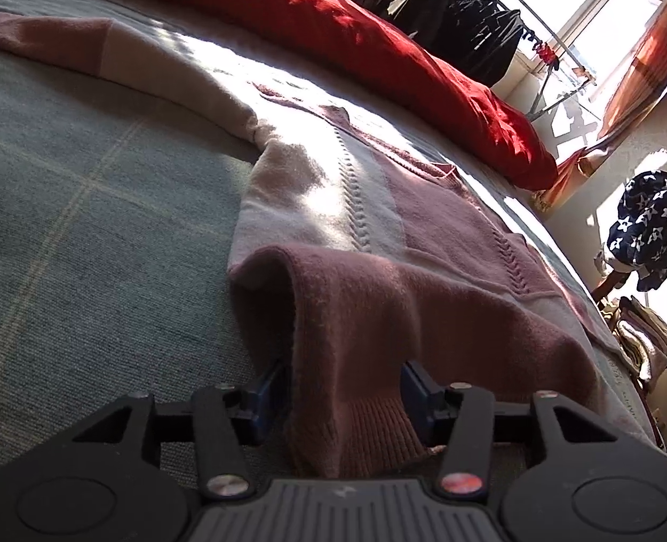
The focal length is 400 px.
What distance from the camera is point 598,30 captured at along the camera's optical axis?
2051mm

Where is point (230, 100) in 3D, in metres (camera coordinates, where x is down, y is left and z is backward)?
(-0.144, 0.088, -0.307)

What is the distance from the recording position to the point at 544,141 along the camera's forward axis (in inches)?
89.11

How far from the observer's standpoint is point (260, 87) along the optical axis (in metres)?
0.423

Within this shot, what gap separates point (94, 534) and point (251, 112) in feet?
1.051

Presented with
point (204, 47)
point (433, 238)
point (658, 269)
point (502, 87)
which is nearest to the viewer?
point (433, 238)

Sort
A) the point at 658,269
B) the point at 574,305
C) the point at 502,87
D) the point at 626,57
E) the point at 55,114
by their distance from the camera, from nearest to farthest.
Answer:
the point at 55,114 < the point at 574,305 < the point at 658,269 < the point at 626,57 < the point at 502,87

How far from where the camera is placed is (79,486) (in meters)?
0.052

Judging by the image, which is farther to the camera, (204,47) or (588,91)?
(588,91)

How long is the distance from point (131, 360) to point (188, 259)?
0.070 metres

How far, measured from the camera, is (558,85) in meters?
2.193

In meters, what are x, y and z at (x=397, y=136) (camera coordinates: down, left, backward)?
(-0.222, -0.104, -0.626)

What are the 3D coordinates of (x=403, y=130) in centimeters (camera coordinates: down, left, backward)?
(-25.3, -12.5, -68.2)

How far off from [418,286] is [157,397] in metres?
0.148

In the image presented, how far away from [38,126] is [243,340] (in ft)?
0.645

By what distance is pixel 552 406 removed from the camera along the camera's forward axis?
0.081 meters

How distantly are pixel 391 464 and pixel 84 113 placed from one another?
29.8cm

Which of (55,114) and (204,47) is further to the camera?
(204,47)

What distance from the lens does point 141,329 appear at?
15.8 cm

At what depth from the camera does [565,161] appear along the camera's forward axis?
198.1 cm

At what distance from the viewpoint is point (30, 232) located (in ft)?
0.490

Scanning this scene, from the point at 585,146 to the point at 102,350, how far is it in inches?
95.25
